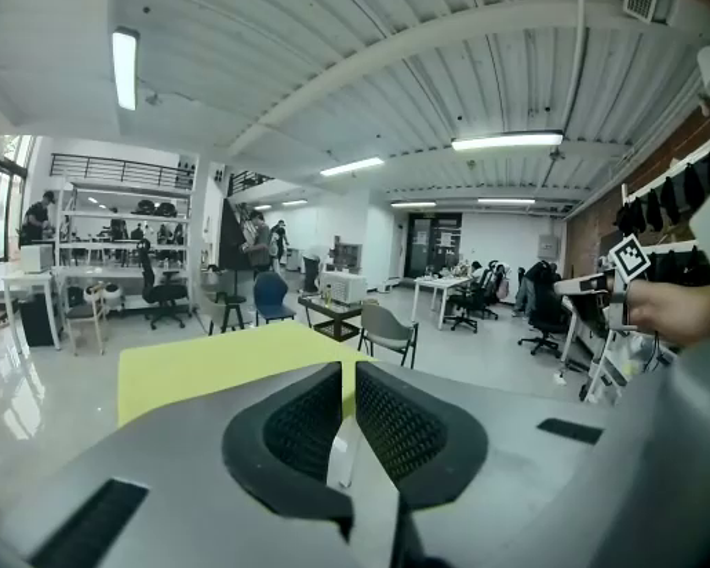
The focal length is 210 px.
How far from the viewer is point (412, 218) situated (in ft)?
24.03

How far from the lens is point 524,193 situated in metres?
5.08

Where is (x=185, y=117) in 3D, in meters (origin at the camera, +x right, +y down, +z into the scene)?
(-3.344, -3.159, 2.681)

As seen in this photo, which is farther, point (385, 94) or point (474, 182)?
point (474, 182)

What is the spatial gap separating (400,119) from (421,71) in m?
1.20

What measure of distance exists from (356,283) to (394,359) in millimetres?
1426

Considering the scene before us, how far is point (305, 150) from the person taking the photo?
454.4cm

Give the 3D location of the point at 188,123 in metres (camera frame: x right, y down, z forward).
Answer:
(-3.461, -3.215, 2.898)

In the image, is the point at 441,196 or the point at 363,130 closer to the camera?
the point at 363,130

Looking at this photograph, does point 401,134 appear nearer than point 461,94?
No

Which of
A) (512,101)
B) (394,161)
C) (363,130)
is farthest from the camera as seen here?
(394,161)

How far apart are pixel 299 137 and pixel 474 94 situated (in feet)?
11.34

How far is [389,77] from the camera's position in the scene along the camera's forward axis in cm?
201.6

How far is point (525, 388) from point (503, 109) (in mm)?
4182

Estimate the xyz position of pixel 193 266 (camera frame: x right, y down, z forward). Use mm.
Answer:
(-3691, -319, 4127)

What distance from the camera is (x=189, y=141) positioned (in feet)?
11.52

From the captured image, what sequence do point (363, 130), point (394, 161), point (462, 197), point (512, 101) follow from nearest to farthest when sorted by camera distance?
1. point (512, 101)
2. point (363, 130)
3. point (394, 161)
4. point (462, 197)

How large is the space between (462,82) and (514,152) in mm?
2313

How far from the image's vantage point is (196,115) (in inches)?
105.31

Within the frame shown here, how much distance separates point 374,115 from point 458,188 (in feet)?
14.61

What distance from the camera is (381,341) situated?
2356mm

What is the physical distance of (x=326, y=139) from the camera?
3.96 metres

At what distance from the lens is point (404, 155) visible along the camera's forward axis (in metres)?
4.43
